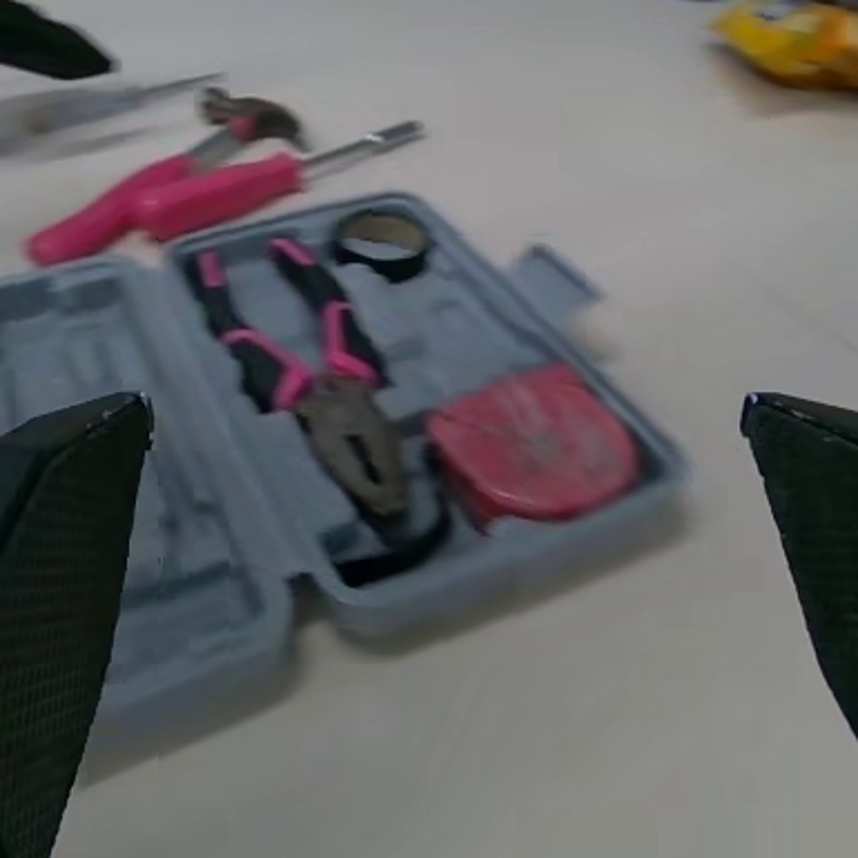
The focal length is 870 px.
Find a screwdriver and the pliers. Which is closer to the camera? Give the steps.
Screwdriver: pixel (181, 208), depth ≈ 40.2 cm
Pliers: pixel (355, 442), depth ≈ 27.5 cm
Comparison: 27.5 < 40.2
Answer: pliers
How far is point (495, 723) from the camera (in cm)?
21.9
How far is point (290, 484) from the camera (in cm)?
26.2
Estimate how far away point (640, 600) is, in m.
0.247
